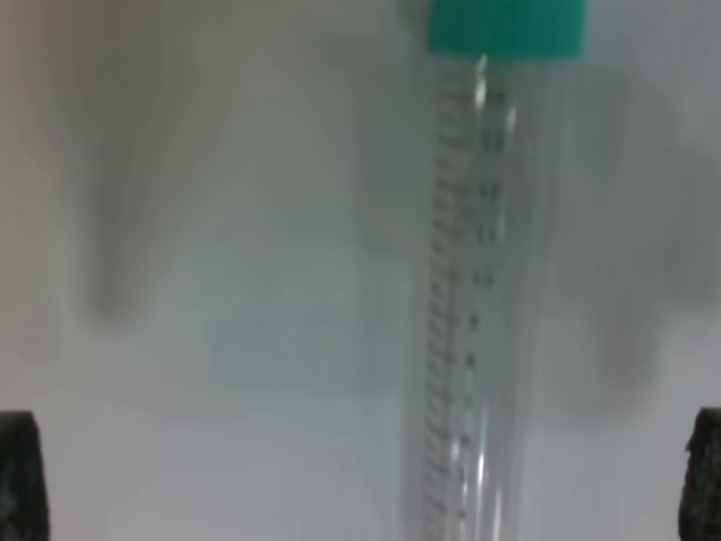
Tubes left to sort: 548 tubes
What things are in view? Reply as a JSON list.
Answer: ["clear graduated tube", "green cap", "pale surface", "dark gripper fingertips"]
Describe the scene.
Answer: A clear plastic tube with a green cap and printed graduation marks lies on a pale surface. Soft shadows fall around it, and dark gripper fingertips show at the lower left and right edges. The picture is rather blurry.
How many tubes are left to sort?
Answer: There are 548 tubes left to sort.
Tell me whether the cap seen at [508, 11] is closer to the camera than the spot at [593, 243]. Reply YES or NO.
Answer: YES
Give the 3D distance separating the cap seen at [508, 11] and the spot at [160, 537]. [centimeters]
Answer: 10.0 centimeters
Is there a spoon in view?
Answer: No, there isn't.
